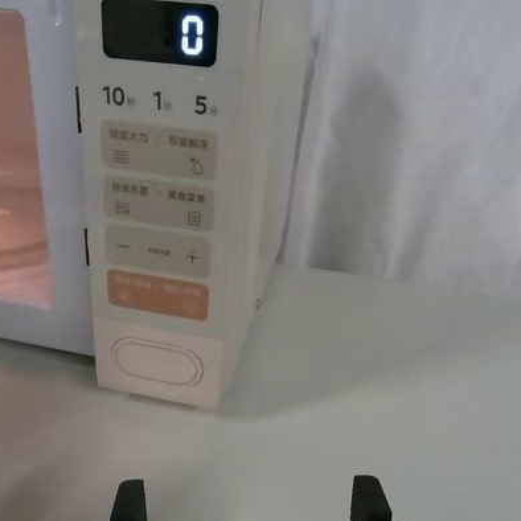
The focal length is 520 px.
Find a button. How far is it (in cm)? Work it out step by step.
Position in the image: (155, 362)
Edge pixels: (113, 353), (202, 371)
Span in pixels = √((202 - 113)² + (371 - 353)²) = 91 px
True span ≈ 5.6 cm
Distance from the camera = focal length · true span / span in pixels = 520 · 5.6 / 91 = 32.0 cm
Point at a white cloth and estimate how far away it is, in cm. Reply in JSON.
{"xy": [476, 142], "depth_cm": 52.9}
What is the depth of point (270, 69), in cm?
27.1
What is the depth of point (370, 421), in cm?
34.8
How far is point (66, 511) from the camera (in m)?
0.269
